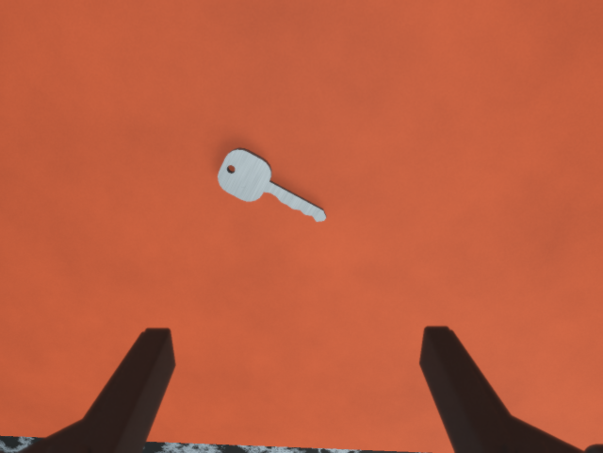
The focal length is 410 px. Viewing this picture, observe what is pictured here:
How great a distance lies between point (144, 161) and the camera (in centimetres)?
19.6

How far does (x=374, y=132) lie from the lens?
181mm

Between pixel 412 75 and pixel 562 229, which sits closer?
pixel 412 75

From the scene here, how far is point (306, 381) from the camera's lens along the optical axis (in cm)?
25.1

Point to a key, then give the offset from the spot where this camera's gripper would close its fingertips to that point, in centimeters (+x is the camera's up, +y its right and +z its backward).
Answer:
(259,182), offset (5.0, -1.9, -9.1)

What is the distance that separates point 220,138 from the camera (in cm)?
18.8

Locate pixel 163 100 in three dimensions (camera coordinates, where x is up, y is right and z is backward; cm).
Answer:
(5.6, -6.1, -18.2)

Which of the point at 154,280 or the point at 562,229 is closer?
the point at 562,229

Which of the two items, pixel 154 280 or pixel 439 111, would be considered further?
pixel 154 280

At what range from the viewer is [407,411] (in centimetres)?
25.6

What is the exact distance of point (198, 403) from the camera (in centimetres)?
26.8

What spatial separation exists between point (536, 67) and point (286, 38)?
0.101m

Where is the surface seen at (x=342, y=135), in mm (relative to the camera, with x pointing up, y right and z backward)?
(41, 18, -183)

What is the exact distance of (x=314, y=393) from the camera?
25.5cm

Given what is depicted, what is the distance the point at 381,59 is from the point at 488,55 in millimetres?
42

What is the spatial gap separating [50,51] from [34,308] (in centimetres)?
14.9

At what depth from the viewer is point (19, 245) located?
8.79 inches

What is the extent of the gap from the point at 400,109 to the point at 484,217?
0.218 ft
